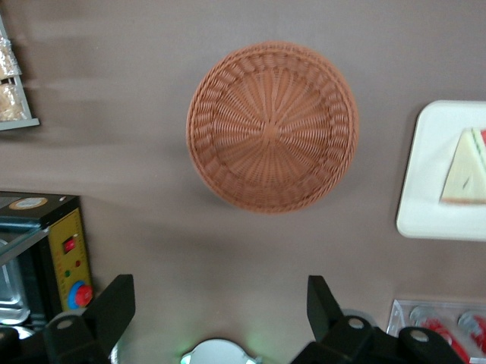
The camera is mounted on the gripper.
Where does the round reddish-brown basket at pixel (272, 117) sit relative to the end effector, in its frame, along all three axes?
Right by 6.4 cm; up by 11.4 cm; forward by 39.6 cm.
